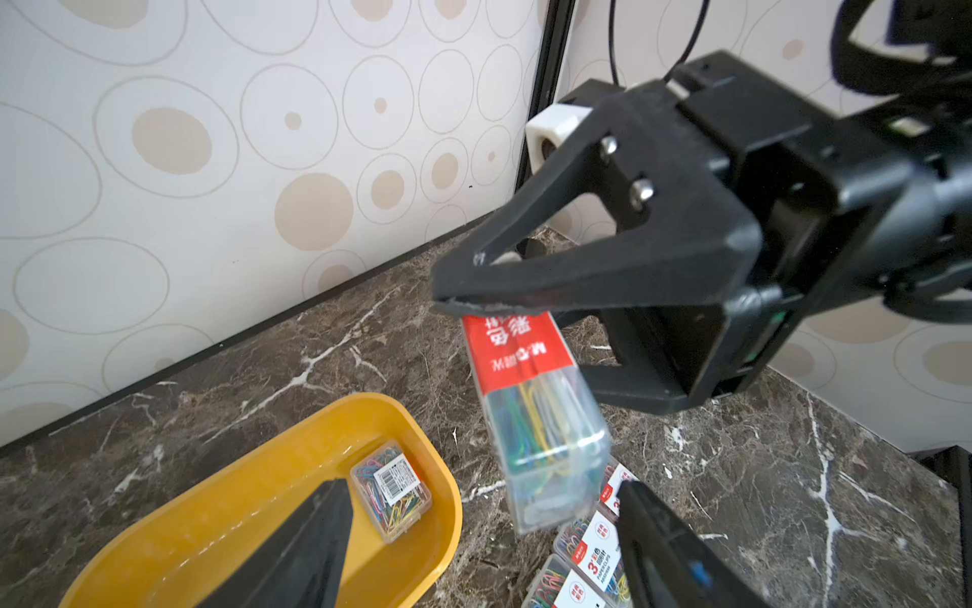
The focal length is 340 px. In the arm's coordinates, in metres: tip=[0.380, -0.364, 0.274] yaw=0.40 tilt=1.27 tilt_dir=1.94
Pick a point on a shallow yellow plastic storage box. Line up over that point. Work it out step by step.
Shallow yellow plastic storage box: pixel (177, 554)
Going straight down, the gripper lands at: (481, 496)
Offset right in the picture: about -0.219 m
Offset up in the picture: about 0.033 m (as if seen from straight overhead; perspective puts the point's pixel below the landing spot)
Picture right, in the arm's axes = (cos(yaw), sin(yaw)) = (cos(0.40), sin(0.40)) = (0.921, 0.389)
Picture up, in the arm's axes = (-sin(yaw), cos(yaw)) = (-0.389, 0.921)
Move = offset right * picture right + offset up * picture up = -0.219 * (0.921, 0.389) + 0.033 * (-0.389, 0.921) = (-0.215, -0.055) m
Target = tip + move = (0.380, -0.364) + (-0.215, -0.055) = (0.165, -0.419) m
Length of the move = sqrt((-0.215)^2 + (-0.055)^2) = 0.222 m
Lined up already (within 0.02 m)? 0.222 >= 0.02, so no
